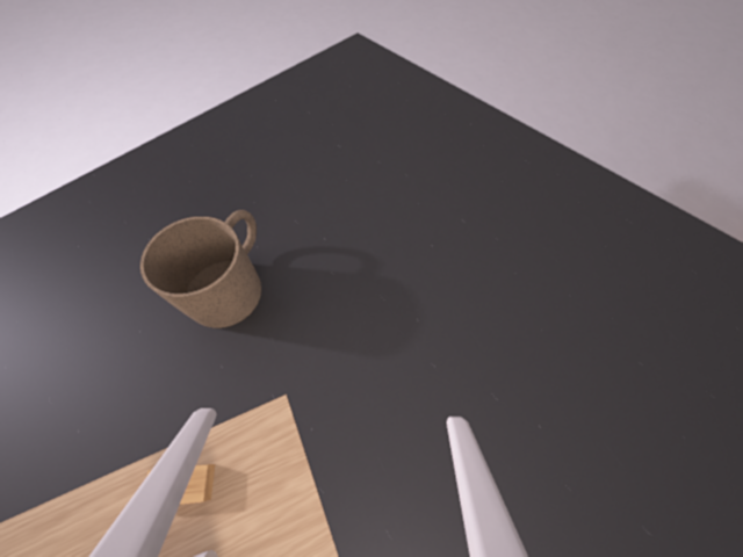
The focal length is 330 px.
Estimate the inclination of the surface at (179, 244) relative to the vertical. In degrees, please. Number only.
1

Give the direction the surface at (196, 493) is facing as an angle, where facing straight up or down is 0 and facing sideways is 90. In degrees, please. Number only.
0

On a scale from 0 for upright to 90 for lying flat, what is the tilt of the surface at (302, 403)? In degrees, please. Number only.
90

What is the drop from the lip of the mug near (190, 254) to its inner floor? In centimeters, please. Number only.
8.2

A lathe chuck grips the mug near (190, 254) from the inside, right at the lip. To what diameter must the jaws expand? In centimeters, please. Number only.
8.7

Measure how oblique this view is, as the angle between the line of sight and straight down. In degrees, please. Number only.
28

